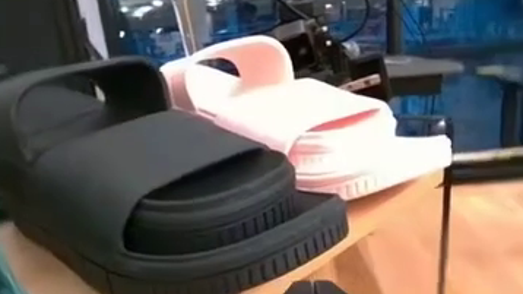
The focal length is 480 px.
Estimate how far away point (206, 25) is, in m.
3.763
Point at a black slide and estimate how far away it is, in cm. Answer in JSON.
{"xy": [157, 201], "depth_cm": 18.5}
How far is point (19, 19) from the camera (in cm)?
300.6
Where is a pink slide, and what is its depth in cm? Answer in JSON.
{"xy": [326, 125], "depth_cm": 27.7}
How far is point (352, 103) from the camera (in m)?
0.296
